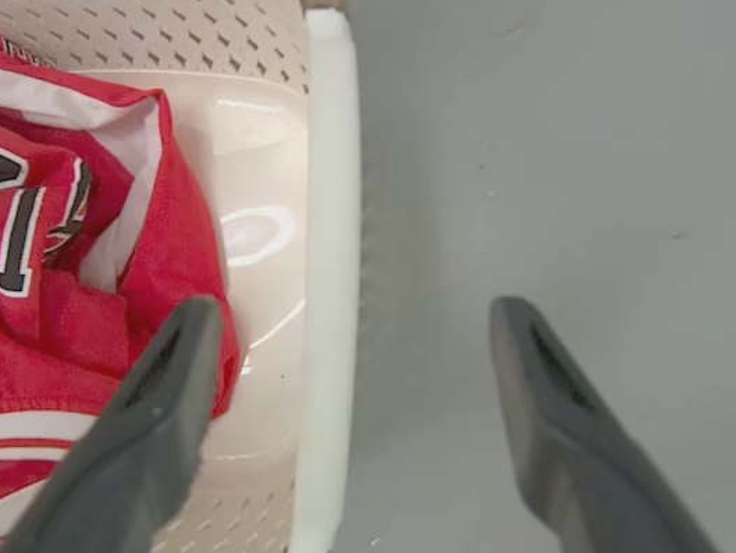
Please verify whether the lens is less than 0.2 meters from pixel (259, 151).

no

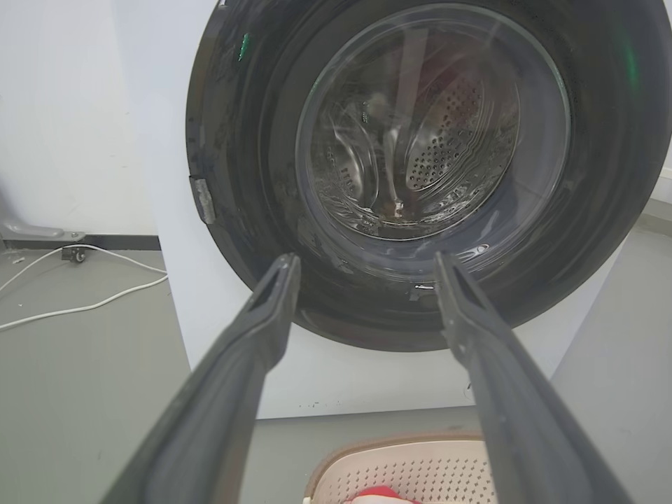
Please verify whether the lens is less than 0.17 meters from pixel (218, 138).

no

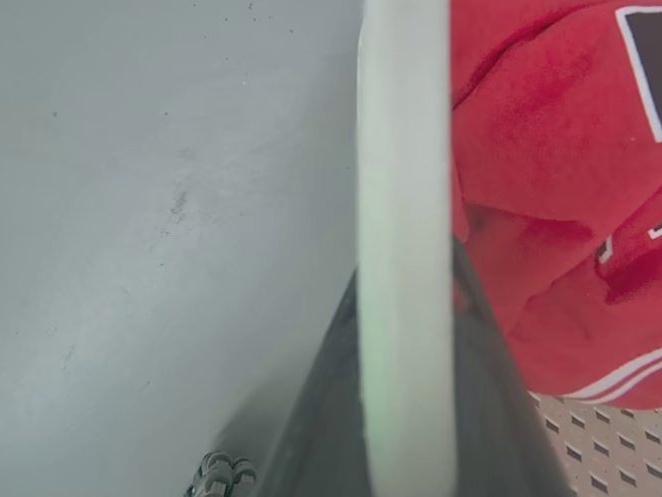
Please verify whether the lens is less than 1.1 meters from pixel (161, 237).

yes

